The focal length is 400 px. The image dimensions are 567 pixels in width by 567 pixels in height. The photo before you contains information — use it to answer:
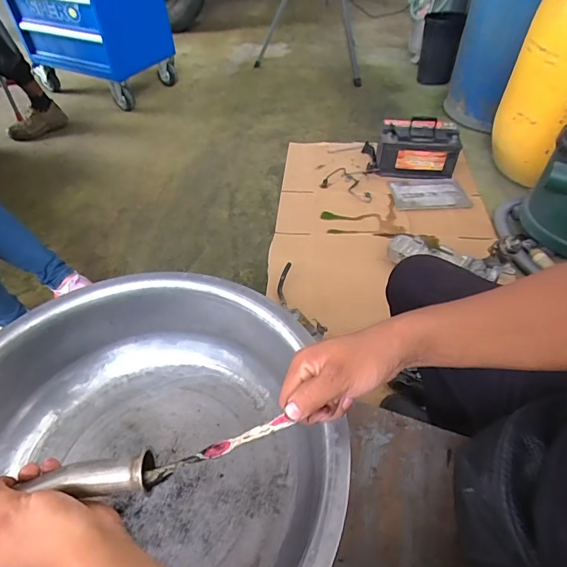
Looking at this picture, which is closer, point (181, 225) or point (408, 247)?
point (408, 247)

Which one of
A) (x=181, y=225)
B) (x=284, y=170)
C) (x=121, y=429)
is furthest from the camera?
(x=284, y=170)

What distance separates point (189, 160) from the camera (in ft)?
5.98

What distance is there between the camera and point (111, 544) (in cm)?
31.4

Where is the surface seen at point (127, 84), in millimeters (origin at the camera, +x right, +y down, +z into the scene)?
(-815, -1038, 2100)

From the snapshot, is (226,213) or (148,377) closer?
(148,377)

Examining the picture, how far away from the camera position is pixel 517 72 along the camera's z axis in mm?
1381

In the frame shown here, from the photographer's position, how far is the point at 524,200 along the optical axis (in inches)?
58.37

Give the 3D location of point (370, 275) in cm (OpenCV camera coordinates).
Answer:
(28.3, -2.7, 130.8)

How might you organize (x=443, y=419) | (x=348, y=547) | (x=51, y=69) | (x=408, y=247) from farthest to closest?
(x=51, y=69), (x=408, y=247), (x=443, y=419), (x=348, y=547)

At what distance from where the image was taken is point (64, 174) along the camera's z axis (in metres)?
1.72

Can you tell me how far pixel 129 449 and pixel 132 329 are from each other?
17.8 cm

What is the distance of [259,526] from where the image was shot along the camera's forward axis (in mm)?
518

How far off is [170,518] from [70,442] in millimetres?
200

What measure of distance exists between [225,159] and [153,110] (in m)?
0.66

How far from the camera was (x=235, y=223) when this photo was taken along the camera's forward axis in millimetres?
1502

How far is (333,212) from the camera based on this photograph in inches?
60.86

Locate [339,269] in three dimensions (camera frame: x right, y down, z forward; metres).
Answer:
(0.182, -0.046, 1.320)

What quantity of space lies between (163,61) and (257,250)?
4.793 feet

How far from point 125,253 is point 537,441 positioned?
129.2cm

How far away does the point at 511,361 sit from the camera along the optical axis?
0.38m

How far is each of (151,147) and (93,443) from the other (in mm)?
1557

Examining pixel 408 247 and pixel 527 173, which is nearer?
pixel 408 247
